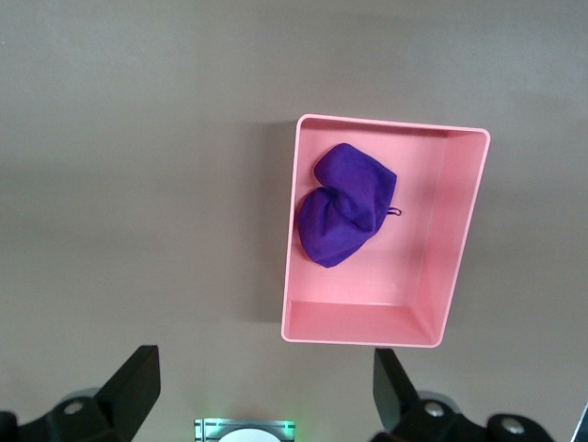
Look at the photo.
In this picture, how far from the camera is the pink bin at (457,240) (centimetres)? 50.3 cm
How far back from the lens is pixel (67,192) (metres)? 0.555 m
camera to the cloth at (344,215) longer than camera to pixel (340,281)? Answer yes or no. no
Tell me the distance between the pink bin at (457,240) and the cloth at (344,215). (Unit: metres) 0.160 m
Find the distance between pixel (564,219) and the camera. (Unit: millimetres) 592 mm
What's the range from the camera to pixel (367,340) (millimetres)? 540 mm
